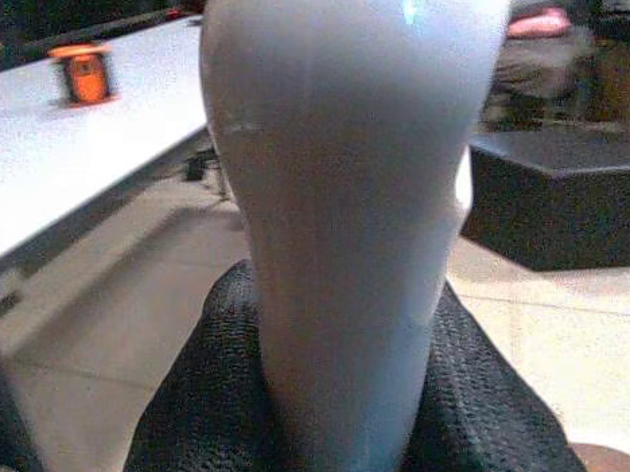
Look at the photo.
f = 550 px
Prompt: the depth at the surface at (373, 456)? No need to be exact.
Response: Roughly 6cm

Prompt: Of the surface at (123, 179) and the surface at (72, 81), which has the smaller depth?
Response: The surface at (123, 179)

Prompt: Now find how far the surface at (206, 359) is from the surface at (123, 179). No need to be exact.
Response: Roughly 52cm

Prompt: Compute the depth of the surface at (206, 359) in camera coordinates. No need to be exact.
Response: Roughly 6cm

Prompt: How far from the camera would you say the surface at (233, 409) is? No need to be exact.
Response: Roughly 6cm

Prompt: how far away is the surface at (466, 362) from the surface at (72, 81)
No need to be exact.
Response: Roughly 87cm

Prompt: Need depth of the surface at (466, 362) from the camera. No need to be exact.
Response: Roughly 7cm

